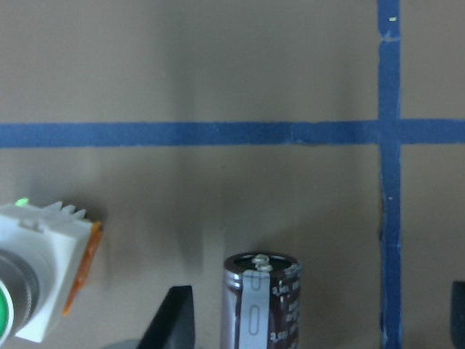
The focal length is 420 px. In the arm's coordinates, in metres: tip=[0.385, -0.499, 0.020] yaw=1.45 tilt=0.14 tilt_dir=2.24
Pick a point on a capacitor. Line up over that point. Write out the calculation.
Capacitor: pixel (261, 304)
Where the gripper would land: (310, 276)
Error right in the picture: about -0.022 m
Error up in the picture: about 0.000 m
Picture right, in the arm's axes = (cos(yaw), sin(yaw)) = (cos(1.45), sin(1.45)) = (0.121, 0.993)
Picture up, in the arm's axes = (-sin(yaw), cos(yaw)) = (-0.993, 0.121)
Move = error right * picture right + error up * picture up = -0.022 * (0.121, 0.993) + 0.000 * (-0.993, 0.121) = (-0.003, -0.022) m
Target = tip + move = (0.385, -0.499) + (-0.003, -0.022) = (0.382, -0.521) m
Length of the move = sqrt((-0.003)^2 + (-0.022)^2) = 0.022 m
Lined up before the move (within 0.02 m)? 0.022 >= 0.02, so no
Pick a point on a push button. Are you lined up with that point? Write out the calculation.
Push button: pixel (36, 278)
Where the gripper would land: (310, 276)
Error right in the picture: about -0.090 m
Error up in the picture: about 0.018 m
Picture right, in the arm's axes = (cos(yaw), sin(yaw)) = (cos(1.45), sin(1.45)) = (0.121, 0.993)
Picture up, in the arm's axes = (-sin(yaw), cos(yaw)) = (-0.993, 0.121)
Move = error right * picture right + error up * picture up = -0.090 * (0.121, 0.993) + 0.018 * (-0.993, 0.121) = (-0.029, -0.087) m
Target = tip + move = (0.385, -0.499) + (-0.029, -0.087) = (0.356, -0.586) m
Length of the move = sqrt((-0.029)^2 + (-0.087)^2) = 0.092 m
Lined up (within 0.02 m)? 0.092 >= 0.02, so no
